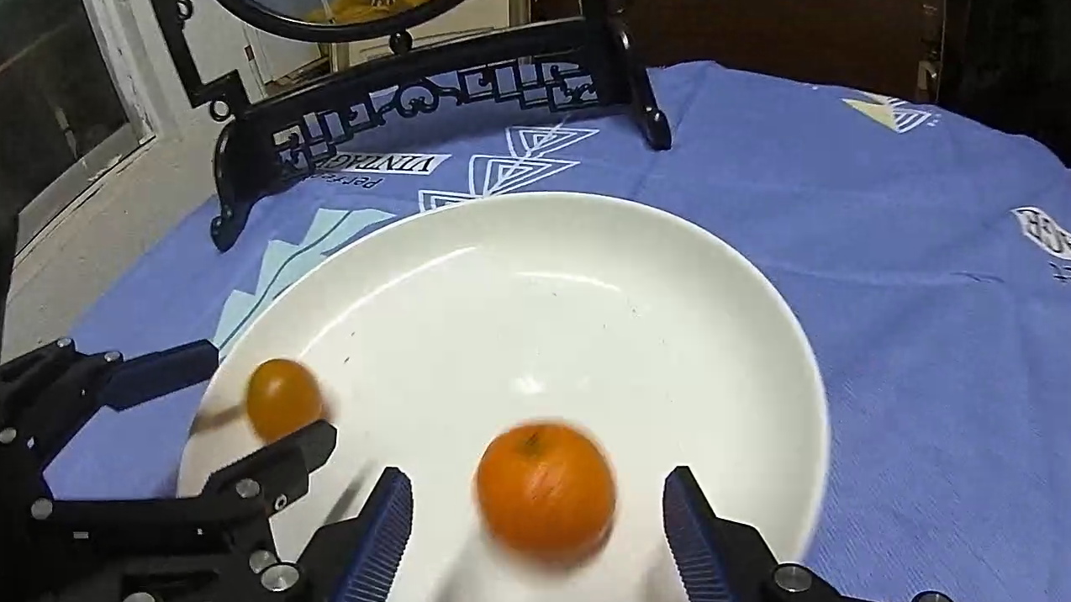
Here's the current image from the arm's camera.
the mandarin at (543,480) physical width:
1.6 in
far object the black stand at (557,63) vs the white oval plate at (468,321):
The black stand
depth to the mandarin at (543,480):
5.6 in
